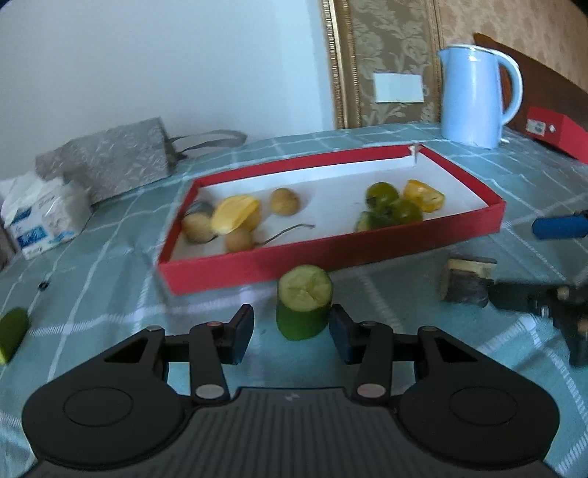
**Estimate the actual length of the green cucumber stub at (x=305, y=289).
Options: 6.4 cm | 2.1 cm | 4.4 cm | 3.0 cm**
4.4 cm

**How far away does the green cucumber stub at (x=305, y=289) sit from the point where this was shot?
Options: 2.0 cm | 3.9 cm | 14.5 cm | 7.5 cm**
14.5 cm

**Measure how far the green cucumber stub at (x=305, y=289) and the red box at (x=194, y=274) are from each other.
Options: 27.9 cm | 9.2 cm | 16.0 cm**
9.2 cm

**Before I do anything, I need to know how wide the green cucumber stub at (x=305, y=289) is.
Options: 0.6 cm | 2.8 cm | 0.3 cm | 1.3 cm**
2.8 cm

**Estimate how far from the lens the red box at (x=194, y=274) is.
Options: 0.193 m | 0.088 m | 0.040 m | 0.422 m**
0.193 m

